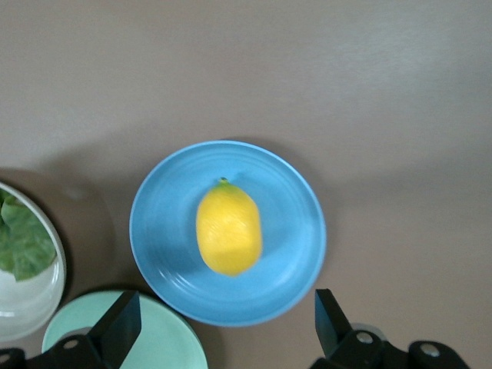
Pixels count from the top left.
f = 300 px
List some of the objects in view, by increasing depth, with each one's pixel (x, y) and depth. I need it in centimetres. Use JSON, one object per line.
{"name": "yellow lemon", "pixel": [229, 239], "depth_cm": 25.5}
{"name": "blue plate", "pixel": [162, 231], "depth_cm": 31.6}
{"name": "green lettuce leaf", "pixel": [27, 249], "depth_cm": 34.2}
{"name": "light green plate", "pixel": [165, 340], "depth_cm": 34.8}
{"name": "white bowl", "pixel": [25, 306], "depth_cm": 35.6}

